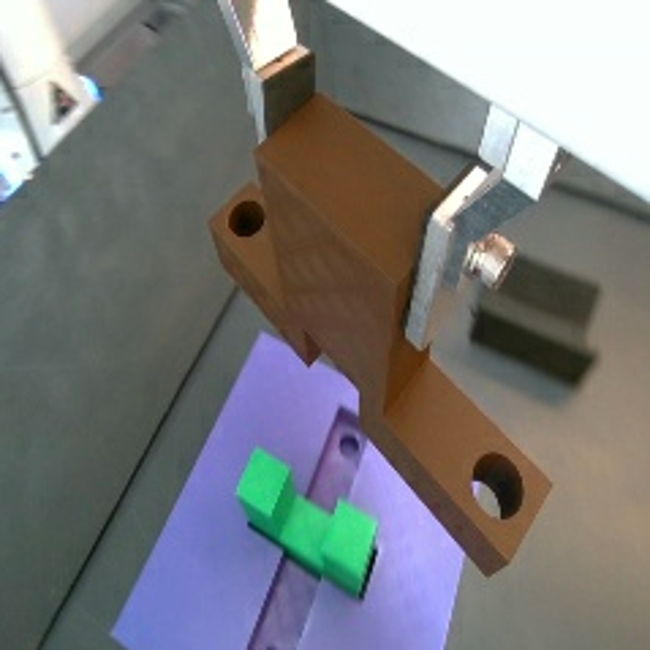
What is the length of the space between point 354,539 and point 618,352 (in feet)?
1.20

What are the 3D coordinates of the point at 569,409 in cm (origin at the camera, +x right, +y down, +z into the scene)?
(25.7, 6.6, 44.3)

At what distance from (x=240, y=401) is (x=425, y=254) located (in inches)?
12.12

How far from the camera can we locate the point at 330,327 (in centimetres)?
17.9

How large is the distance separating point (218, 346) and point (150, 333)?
0.256 ft

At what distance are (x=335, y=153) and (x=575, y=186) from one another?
54.9 centimetres

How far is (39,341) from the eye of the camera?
0.37 meters

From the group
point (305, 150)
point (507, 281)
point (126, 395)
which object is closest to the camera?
point (305, 150)

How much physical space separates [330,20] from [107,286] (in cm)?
45.8

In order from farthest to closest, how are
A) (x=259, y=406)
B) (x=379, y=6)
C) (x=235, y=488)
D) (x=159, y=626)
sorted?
(x=259, y=406), (x=235, y=488), (x=159, y=626), (x=379, y=6)

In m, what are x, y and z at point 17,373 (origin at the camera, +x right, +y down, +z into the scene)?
(-0.264, 0.032, 0.361)

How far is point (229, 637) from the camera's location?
12.44 inches

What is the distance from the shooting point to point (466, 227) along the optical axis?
0.370 feet

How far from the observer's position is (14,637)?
351 mm

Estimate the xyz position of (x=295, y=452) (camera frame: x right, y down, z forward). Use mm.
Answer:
(-27, 85, 378)

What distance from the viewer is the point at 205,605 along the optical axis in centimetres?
32.6

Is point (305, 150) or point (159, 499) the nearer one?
point (305, 150)

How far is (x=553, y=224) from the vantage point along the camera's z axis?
556 mm

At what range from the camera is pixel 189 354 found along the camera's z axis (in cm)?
47.4

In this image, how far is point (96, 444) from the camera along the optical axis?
15.88 inches

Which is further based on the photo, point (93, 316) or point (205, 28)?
point (205, 28)

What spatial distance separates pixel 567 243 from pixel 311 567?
43.9 centimetres

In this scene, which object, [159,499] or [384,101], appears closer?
[159,499]
